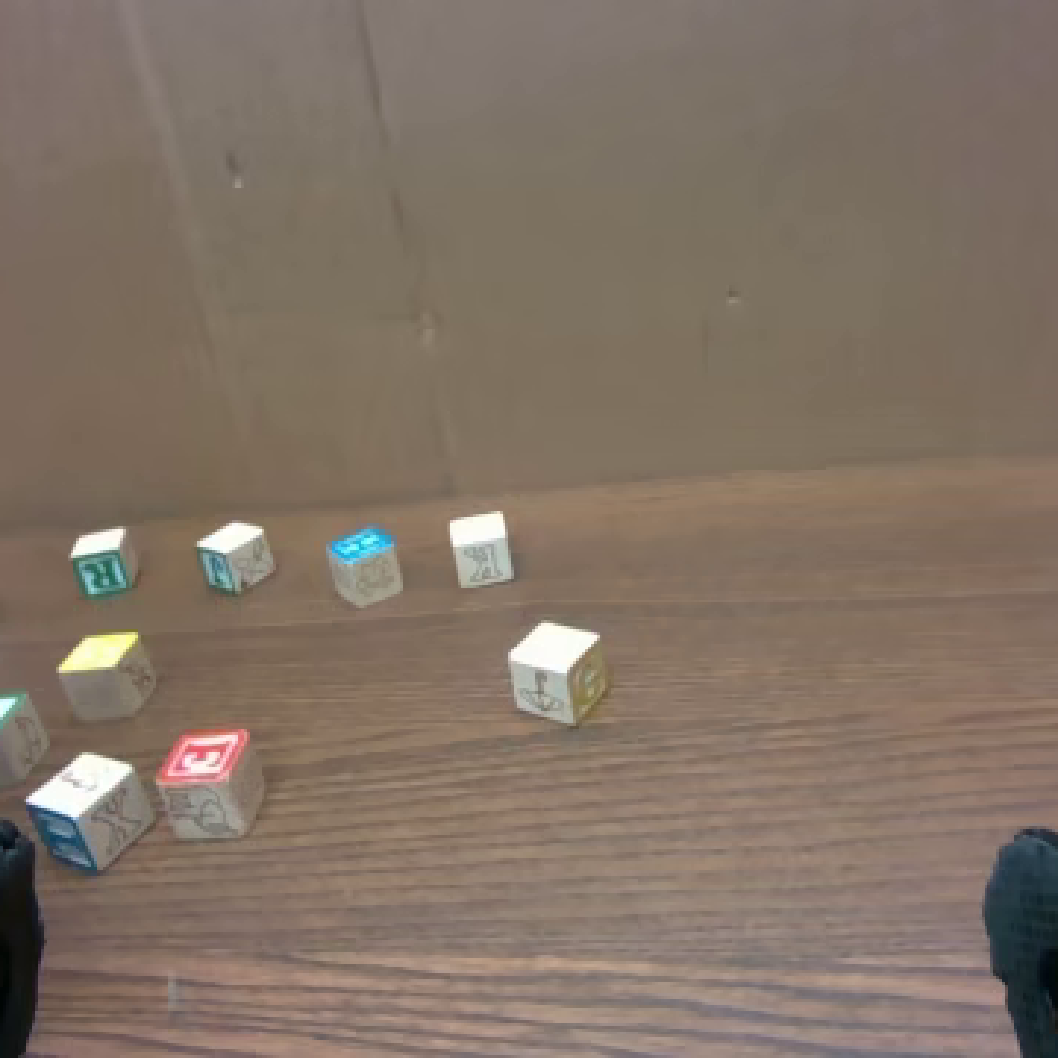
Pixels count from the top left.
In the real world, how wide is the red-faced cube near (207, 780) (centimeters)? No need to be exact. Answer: About 4 cm
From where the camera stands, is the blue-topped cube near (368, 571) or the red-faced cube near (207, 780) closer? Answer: The red-faced cube
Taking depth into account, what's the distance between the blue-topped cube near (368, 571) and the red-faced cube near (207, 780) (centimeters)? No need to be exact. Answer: About 18 cm
